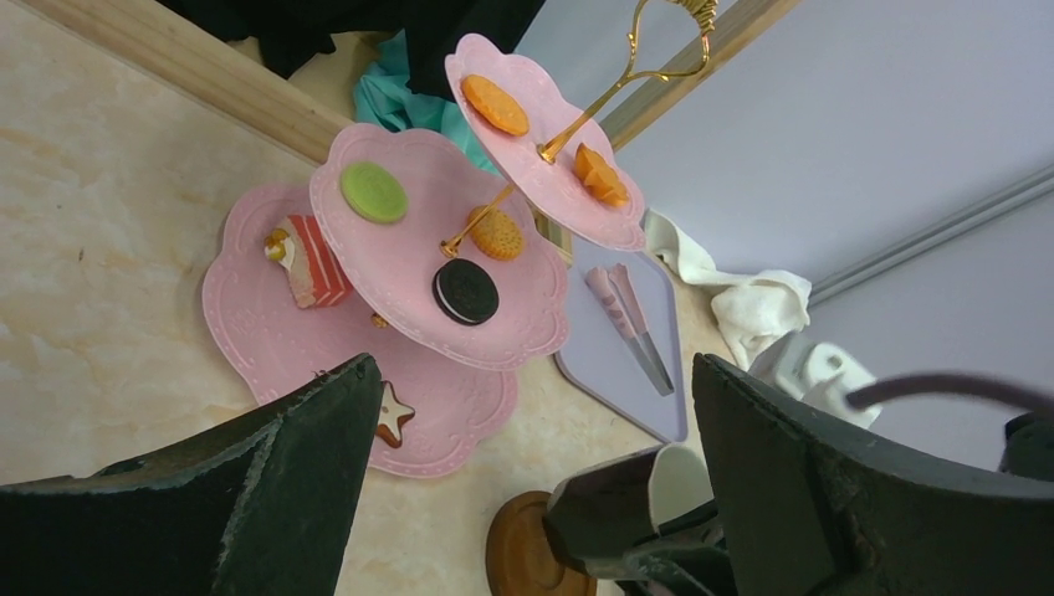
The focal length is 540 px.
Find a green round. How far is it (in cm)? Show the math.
Position in the image: (371, 189)
Opposite edges: (347, 167), (400, 219)
Span in the image = √((400 - 347)² + (219 - 167)²) = 74 px
Actual span ≈ 4.5 cm
Distance = focal length × actual span / span in the image = 540 × 4.5 / 74 = 32.8 cm
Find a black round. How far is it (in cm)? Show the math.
Position in the image: (462, 284)
Opposite edges: (441, 268), (490, 317)
Span in the image = √((490 - 441)² + (317 - 268)²) = 69 px
Actual span ≈ 4.4 cm
Distance = focal length × actual span / span in the image = 540 × 4.4 / 69 = 34.4 cm
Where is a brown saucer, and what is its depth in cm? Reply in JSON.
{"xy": [525, 571], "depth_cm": 40.1}
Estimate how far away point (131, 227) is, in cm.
33.7
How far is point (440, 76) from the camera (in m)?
0.41
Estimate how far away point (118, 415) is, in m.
0.29
